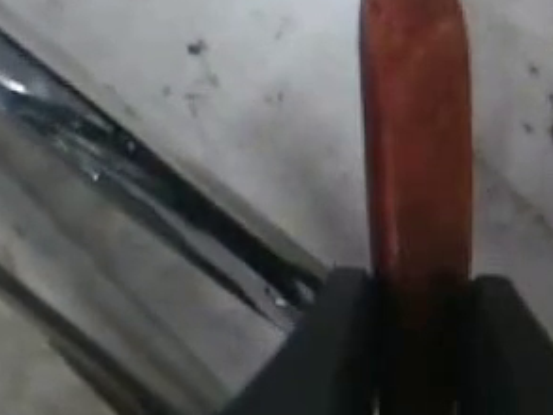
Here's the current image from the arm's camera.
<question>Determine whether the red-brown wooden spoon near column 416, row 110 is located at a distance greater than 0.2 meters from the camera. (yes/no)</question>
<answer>No</answer>
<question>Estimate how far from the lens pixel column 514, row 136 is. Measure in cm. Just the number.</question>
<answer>14.4</answer>
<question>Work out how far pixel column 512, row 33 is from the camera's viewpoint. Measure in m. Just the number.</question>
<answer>0.141</answer>
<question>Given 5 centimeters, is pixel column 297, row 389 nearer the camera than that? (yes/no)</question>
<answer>No</answer>
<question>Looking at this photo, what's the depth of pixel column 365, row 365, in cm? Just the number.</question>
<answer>9.9</answer>
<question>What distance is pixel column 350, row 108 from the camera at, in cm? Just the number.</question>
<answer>15.0</answer>
